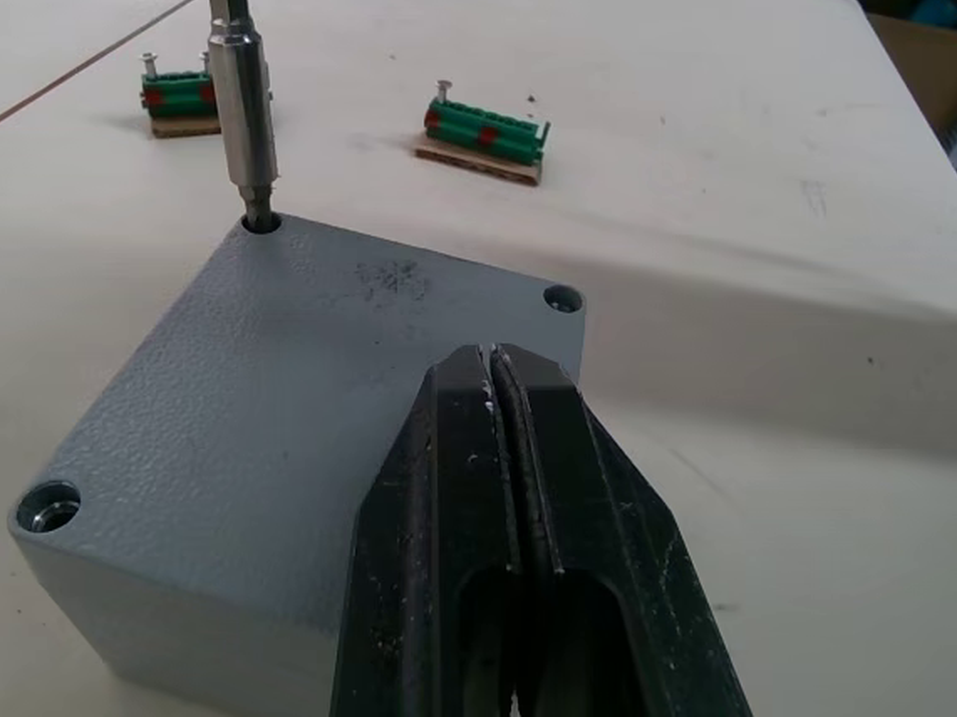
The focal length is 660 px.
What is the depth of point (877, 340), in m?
0.218
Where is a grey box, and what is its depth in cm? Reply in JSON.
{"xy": [195, 503], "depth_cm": 9.0}
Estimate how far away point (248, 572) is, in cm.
8.4
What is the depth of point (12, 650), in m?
0.123
